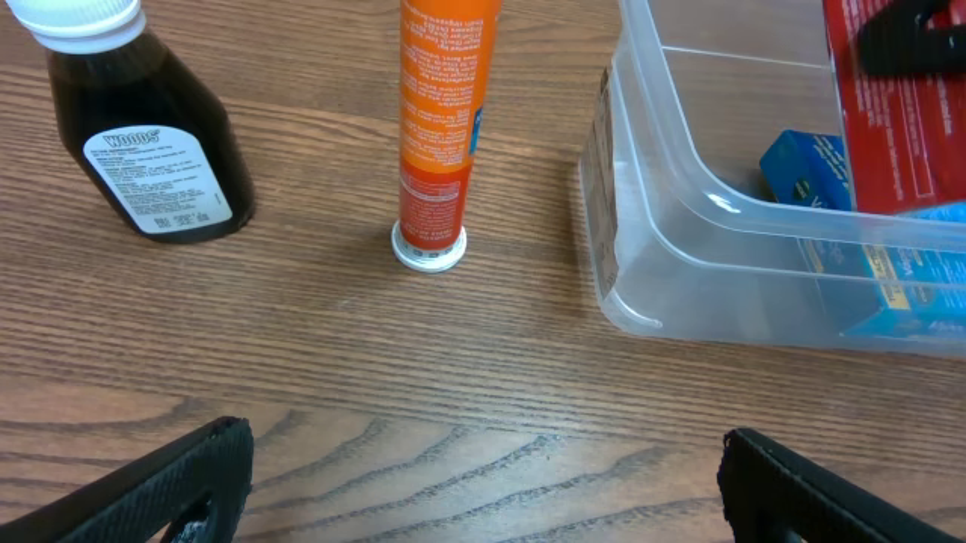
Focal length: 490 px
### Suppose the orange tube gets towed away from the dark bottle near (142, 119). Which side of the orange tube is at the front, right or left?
Right.

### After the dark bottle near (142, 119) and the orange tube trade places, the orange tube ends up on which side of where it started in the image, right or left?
Left.

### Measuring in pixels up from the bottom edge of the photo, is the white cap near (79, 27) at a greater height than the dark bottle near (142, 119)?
Yes.

